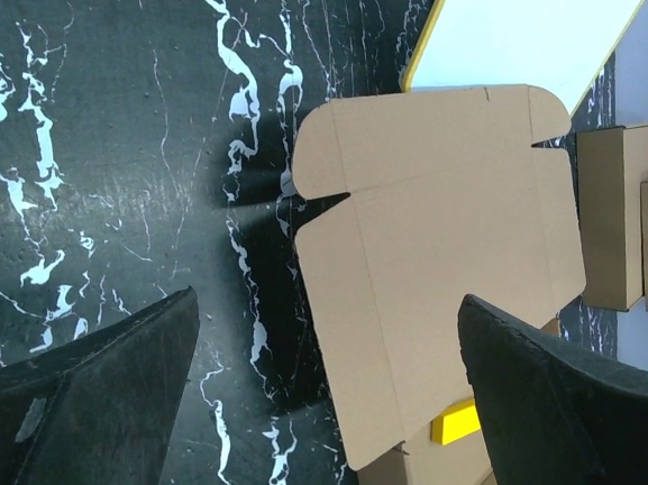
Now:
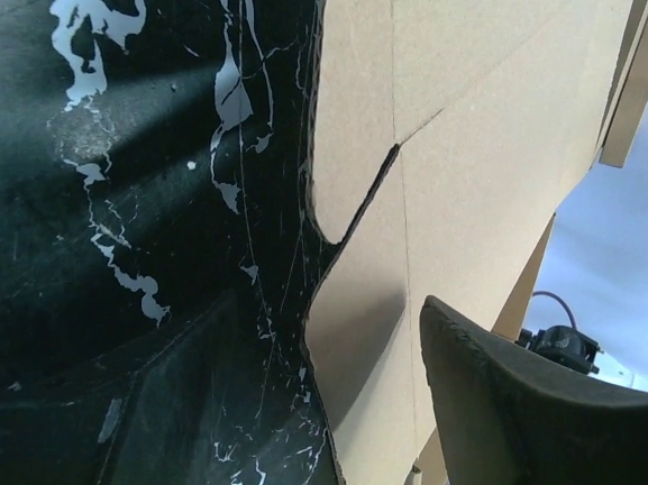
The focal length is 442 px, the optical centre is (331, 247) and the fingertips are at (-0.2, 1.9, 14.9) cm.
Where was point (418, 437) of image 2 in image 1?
[403, 424]
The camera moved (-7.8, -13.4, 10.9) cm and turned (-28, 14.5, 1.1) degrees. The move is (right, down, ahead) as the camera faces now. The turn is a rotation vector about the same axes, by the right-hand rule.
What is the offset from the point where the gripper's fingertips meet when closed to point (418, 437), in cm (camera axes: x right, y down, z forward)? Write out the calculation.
Match in image 1: (403, 424)
Lens distortion: small
Corrected for the turn = (403, 424) rotated by (28, -14.5, -1.1) degrees = (288, 197)
Shift in y = 197 - 437 = -240 px
Pixels from centre = 197 - 247 = -50 px
Depth = (focal length · move down - pixels from centre · move ahead) / shift = (442 · (-13.4) - (-50) · 10.9) / (-240) = (-5922.8 - (-545)) / (-240) = -5377.8 / (-240) = 22.4 cm
Right of the camera = (x - centre x) · depth / focal length = (418 - 331) · 22.4 / 442 = 4.4 cm
Down from the camera = (y - centre y) · depth / focal length = (437 - 247) · 22.4 / 442 = 9.6 cm
From the fingertips = (right, down, depth) - fingertips = (4.4, 9.6, 22.4) - (-0.2, 1.9, 14.9) = (4.6, 7.7, 7.5) cm
Between the fingers? no
